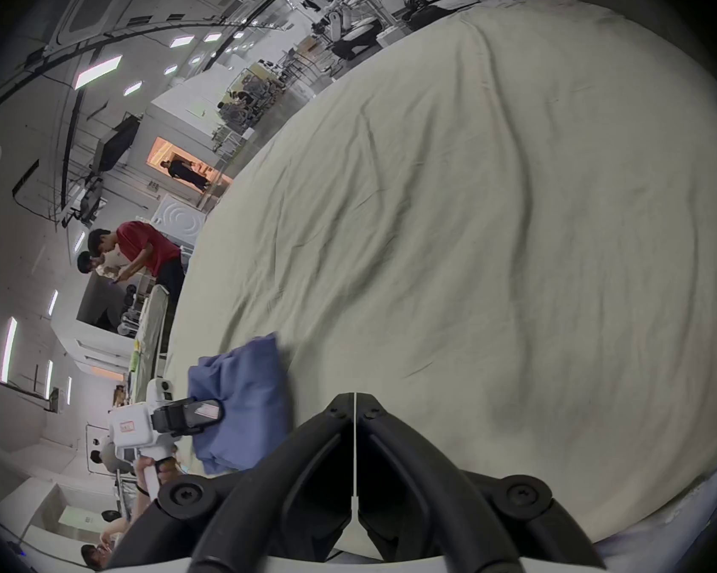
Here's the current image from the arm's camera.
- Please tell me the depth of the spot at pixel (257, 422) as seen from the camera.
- 214 mm or so.
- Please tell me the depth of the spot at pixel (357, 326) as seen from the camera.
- 225 mm or so.
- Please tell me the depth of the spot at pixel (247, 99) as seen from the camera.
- 4559 mm or so.
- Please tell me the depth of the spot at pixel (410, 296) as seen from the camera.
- 202 mm or so.
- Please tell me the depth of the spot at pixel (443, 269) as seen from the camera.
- 192 mm or so.
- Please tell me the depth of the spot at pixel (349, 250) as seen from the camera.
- 272 mm or so.
